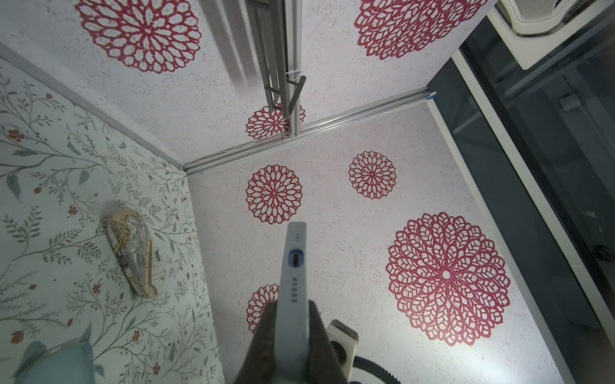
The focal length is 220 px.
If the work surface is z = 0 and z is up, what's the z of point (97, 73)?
3.9cm.

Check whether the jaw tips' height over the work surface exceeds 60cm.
No.

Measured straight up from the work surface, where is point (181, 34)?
20.3cm.

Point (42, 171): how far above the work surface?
0.0cm.

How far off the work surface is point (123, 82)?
5.8cm.

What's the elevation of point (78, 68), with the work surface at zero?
2.2cm.

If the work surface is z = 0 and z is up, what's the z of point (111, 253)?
0.0cm.

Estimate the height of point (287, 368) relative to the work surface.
28.4cm.

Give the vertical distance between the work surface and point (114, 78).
5.3cm.

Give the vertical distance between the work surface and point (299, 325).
29.0cm.

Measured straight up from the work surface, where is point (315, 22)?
45.1cm.

